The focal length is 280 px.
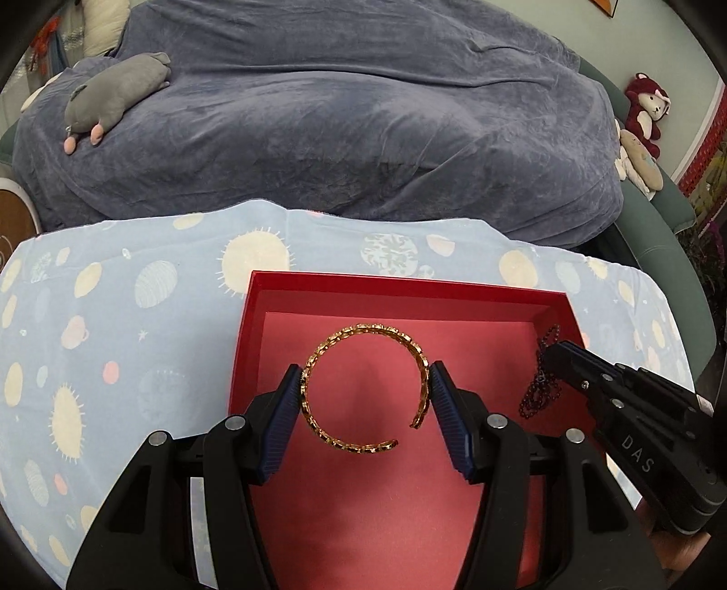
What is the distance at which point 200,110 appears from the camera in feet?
1.603

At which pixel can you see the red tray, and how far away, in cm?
[409,284], 17.6 cm

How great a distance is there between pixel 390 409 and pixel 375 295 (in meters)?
0.076

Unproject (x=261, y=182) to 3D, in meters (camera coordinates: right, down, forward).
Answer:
(-0.241, -0.263, 0.589)

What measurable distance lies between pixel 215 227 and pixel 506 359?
284mm

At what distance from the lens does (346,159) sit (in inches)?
22.72

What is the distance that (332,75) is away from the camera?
62.8cm

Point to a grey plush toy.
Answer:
(114, 98)

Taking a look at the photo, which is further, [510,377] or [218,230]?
[218,230]

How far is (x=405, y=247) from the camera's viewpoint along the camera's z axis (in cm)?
24.9

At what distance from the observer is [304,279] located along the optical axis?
166 millimetres

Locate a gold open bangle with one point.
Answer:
[364, 329]

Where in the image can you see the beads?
(536,390)

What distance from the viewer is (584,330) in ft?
0.783

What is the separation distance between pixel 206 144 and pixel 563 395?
0.743 metres

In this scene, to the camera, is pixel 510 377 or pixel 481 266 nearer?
pixel 510 377

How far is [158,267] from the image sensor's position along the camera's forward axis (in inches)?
7.89

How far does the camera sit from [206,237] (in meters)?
0.226

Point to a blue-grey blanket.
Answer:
(341,136)

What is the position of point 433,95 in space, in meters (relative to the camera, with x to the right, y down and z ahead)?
(0.213, -0.613, 0.683)

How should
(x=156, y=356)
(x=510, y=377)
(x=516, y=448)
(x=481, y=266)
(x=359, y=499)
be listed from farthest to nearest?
(x=481, y=266) → (x=510, y=377) → (x=156, y=356) → (x=359, y=499) → (x=516, y=448)

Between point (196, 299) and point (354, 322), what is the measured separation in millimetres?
126
